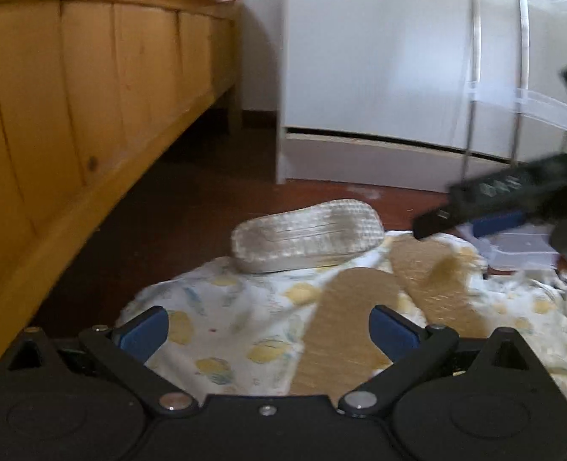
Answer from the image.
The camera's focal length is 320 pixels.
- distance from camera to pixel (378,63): 50.6 centimeters
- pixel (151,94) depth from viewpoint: 33.1 centimeters
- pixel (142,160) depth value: 32.0 centimeters
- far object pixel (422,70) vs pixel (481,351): pixel (422,70)
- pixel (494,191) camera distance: 15.0 centimeters
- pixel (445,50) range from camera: 47.1 centimeters
